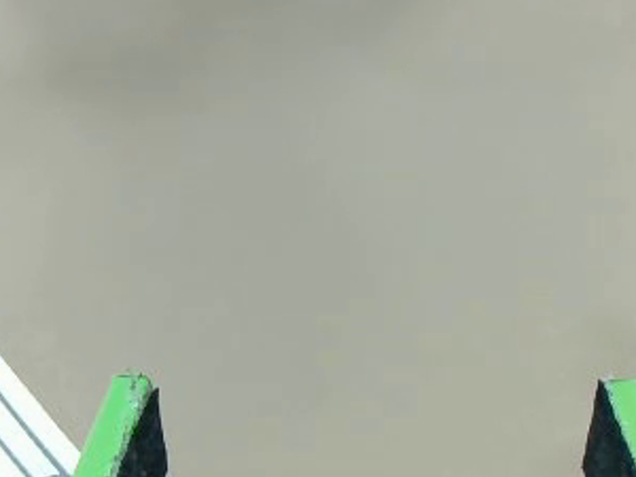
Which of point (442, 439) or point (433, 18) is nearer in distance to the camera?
point (442, 439)

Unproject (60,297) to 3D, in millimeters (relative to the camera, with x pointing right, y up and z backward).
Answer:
(-184, -44, -527)

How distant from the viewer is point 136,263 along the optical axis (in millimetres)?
529

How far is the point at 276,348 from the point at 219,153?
14.2 cm

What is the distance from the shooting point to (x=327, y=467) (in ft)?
1.656

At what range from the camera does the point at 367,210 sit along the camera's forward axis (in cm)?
52.8

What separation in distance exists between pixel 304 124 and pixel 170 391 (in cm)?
20.9

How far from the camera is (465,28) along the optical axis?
54.3 cm

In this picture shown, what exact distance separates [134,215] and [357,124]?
17.1cm

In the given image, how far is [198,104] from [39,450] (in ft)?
1.162

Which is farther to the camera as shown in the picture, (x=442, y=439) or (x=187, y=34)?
(x=187, y=34)

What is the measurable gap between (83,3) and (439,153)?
29.7 centimetres

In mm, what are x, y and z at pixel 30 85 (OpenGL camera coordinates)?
(-221, 114, -551)

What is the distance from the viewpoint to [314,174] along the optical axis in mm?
532

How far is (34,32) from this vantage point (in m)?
0.557

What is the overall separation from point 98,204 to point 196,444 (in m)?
0.182

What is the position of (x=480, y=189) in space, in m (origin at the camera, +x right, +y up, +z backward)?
(0.113, 0.034, -0.527)

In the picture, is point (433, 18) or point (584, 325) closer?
point (584, 325)

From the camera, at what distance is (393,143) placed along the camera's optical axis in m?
0.534

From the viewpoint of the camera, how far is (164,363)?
1.701 feet

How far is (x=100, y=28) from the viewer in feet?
1.820
